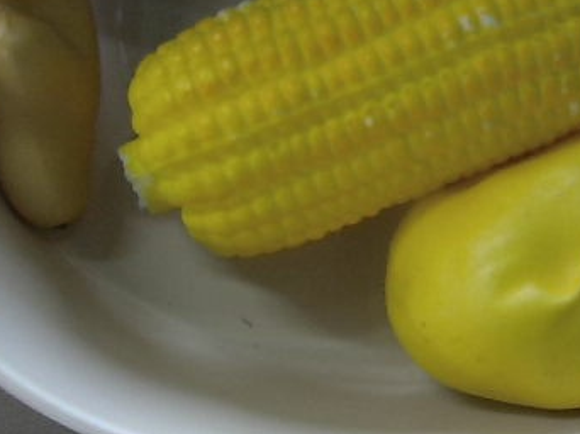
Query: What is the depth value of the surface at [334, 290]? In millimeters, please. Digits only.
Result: 192
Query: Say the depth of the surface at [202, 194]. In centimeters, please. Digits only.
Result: 15.7
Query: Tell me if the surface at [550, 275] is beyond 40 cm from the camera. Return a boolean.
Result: false
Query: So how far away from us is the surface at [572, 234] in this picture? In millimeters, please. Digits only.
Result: 142
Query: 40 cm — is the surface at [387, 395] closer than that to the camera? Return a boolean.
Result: true
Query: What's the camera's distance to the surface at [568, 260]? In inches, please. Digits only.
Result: 5.6
